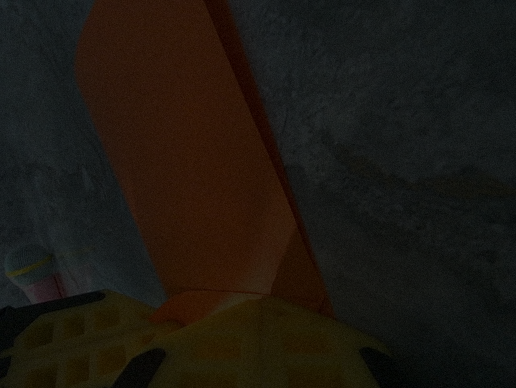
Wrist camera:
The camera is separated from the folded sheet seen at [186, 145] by 105 millimeters.
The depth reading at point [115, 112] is 140 millimeters.
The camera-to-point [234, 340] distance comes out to 71 millimeters.
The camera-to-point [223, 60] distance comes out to 81 millimeters.
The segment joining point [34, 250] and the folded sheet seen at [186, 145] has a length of 417 millimeters.
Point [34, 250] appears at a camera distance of 409 millimeters.
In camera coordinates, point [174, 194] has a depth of 120 millimeters.
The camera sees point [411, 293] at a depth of 60 millimeters.
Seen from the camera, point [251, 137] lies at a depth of 81 millimeters.
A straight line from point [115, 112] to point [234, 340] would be 114 millimeters long.
